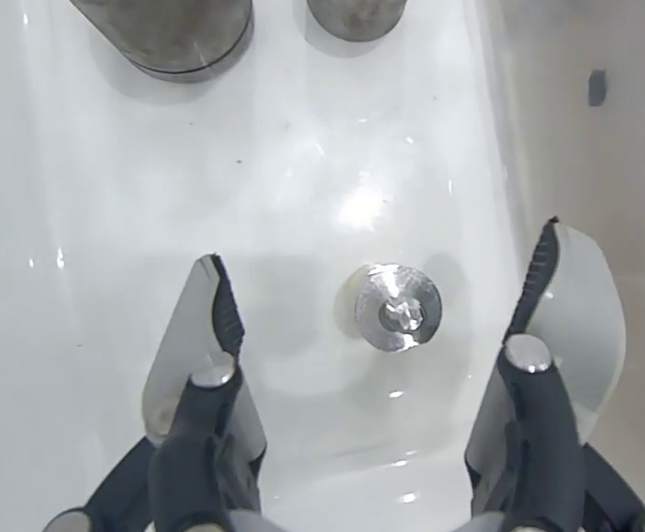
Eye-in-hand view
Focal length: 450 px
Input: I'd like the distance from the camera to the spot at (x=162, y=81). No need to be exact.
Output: 0.17 m
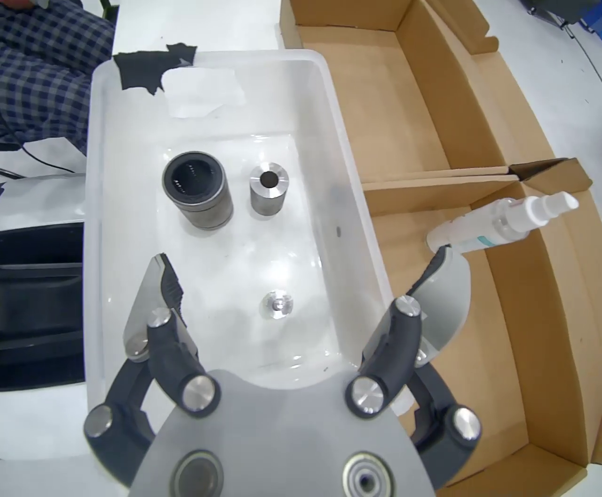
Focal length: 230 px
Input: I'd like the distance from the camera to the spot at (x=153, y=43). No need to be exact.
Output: 0.30 m
